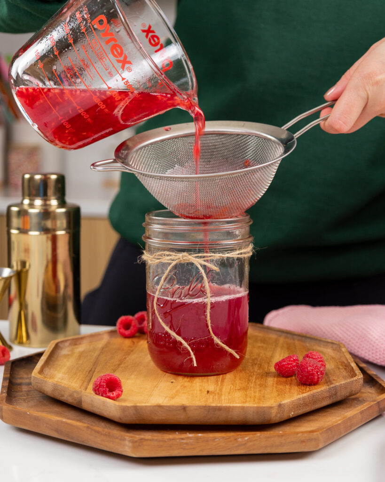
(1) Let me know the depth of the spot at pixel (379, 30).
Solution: 0.857 metres.
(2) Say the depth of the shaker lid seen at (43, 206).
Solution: 0.794 metres.
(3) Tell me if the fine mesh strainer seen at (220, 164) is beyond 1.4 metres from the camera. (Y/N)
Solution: N.
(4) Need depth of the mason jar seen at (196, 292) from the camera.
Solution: 0.697 metres.
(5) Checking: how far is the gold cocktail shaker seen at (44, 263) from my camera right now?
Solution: 0.797 metres.
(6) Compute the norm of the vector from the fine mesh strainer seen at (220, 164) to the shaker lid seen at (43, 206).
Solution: 0.167 metres.
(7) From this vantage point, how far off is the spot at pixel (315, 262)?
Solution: 0.907 metres.
